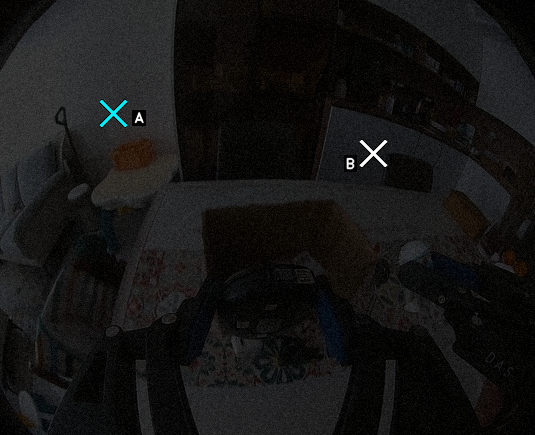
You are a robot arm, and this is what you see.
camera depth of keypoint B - 111.3 centimetres
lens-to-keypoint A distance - 109.1 centimetres
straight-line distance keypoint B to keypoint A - 191.6 centimetres
